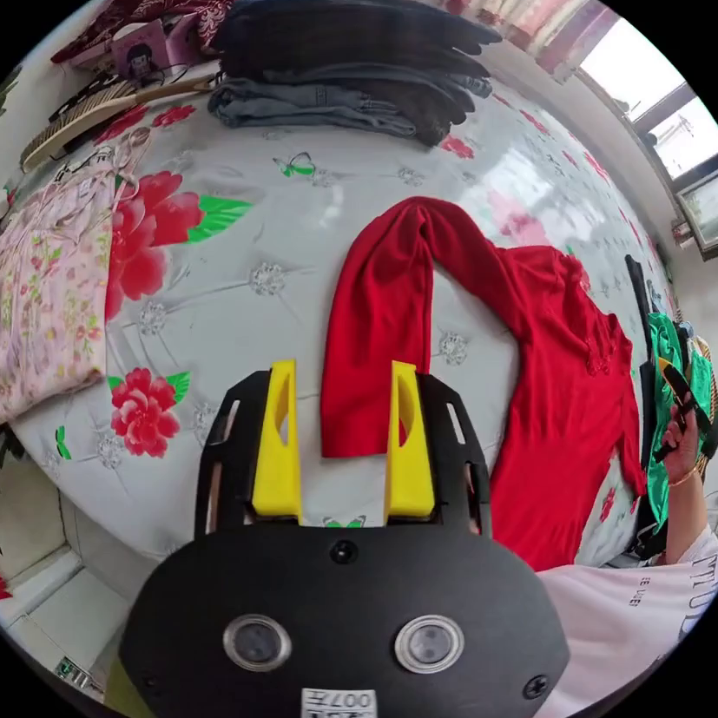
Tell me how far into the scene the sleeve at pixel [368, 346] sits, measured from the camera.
21.3 cm
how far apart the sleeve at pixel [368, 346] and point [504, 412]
16.6 cm
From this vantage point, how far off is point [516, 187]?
34.9 cm
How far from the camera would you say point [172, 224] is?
19.9 cm
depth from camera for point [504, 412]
23.4 cm
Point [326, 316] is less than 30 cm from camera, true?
yes
